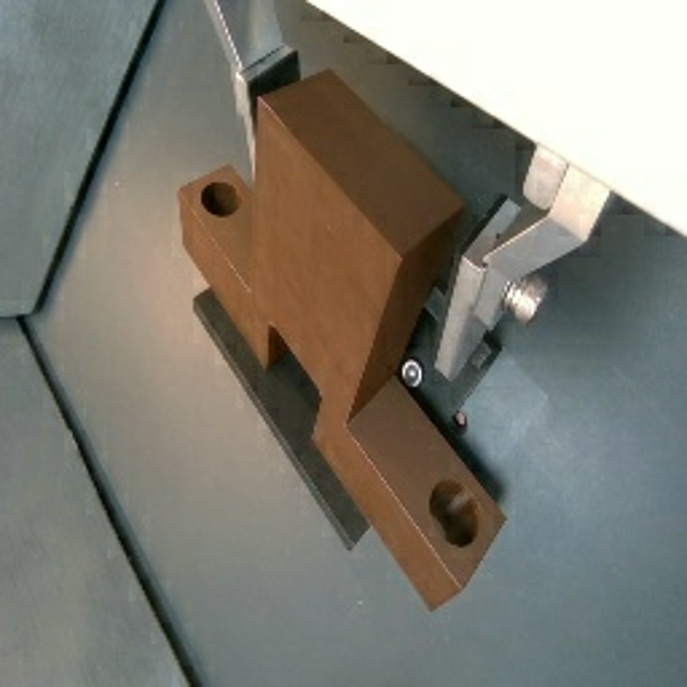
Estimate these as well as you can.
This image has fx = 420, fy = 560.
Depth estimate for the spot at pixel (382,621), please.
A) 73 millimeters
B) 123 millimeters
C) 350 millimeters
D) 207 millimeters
D
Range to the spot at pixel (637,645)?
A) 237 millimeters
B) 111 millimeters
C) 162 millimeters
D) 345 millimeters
C
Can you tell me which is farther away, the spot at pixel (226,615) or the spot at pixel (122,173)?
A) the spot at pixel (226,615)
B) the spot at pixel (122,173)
B
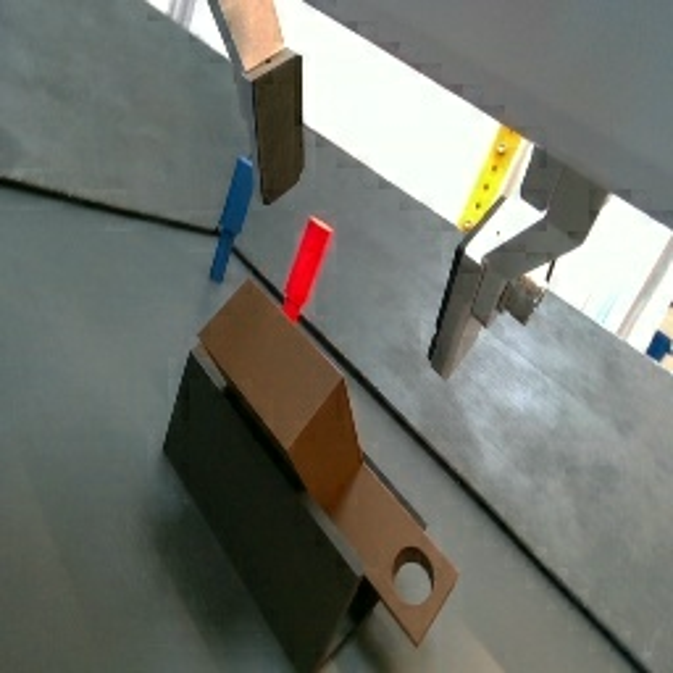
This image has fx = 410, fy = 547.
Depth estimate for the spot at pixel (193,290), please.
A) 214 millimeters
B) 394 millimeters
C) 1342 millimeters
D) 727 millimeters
B
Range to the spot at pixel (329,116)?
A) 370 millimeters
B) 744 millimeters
B
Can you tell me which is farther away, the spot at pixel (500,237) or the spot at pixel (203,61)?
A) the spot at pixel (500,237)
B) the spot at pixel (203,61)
B
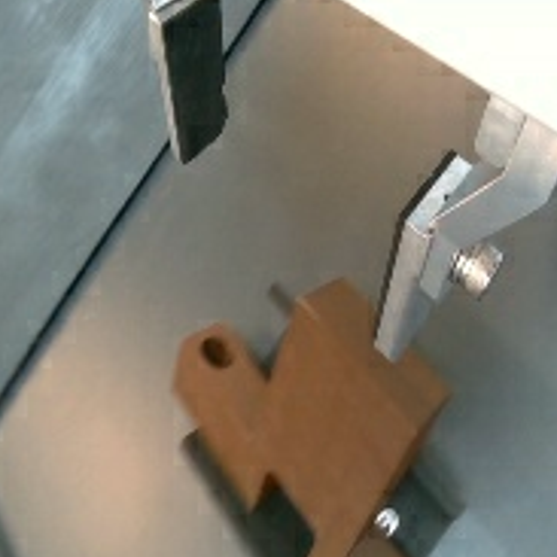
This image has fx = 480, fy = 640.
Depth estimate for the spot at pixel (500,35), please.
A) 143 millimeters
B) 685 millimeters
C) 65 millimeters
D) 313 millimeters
C
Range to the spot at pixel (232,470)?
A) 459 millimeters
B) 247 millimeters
B
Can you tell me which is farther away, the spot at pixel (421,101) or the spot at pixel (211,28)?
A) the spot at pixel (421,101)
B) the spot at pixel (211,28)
A
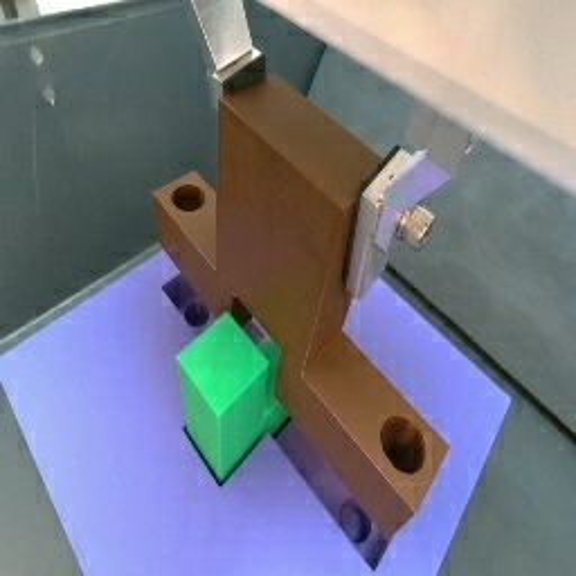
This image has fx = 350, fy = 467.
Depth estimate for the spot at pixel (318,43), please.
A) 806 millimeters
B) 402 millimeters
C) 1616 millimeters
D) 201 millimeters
B
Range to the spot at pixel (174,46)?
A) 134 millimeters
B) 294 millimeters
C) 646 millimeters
B
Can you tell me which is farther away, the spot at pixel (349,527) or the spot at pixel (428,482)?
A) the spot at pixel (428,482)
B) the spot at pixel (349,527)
B
